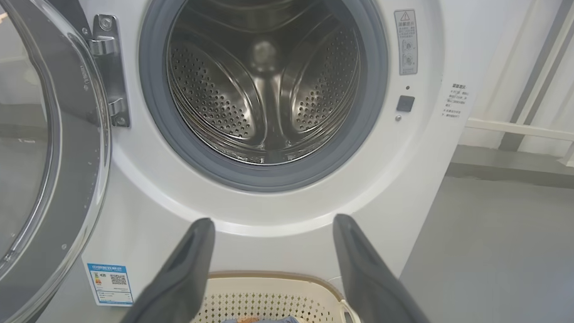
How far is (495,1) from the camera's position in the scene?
1.238ft

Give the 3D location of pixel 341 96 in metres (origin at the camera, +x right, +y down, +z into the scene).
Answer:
(0.077, -0.092, 0.446)

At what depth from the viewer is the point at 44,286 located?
0.650 ft

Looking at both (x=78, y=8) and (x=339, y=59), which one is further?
(x=339, y=59)

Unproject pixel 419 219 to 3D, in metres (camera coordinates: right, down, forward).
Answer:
(0.218, 0.097, 0.514)

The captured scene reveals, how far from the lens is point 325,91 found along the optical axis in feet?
1.470

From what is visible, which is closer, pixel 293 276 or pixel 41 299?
pixel 41 299

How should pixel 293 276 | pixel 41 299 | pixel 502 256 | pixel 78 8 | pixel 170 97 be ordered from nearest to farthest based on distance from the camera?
1. pixel 41 299
2. pixel 78 8
3. pixel 170 97
4. pixel 293 276
5. pixel 502 256

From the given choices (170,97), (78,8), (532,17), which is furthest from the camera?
(532,17)

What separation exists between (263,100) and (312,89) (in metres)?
0.073

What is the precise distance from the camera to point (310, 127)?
0.472 meters

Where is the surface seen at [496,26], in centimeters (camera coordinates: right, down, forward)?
(26.5, -17.2, 39.2)

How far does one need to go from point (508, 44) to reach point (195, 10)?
134.2 cm

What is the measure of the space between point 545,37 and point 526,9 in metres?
0.166

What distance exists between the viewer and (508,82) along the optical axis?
4.328 feet

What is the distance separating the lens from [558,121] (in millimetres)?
1364

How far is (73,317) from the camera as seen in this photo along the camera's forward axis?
545 mm

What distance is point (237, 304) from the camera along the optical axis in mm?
550

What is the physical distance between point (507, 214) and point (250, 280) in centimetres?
102.2

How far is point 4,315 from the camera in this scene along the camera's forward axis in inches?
6.76

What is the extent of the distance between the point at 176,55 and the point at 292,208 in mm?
284

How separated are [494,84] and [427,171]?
1120mm

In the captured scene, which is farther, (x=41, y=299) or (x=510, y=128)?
(x=510, y=128)
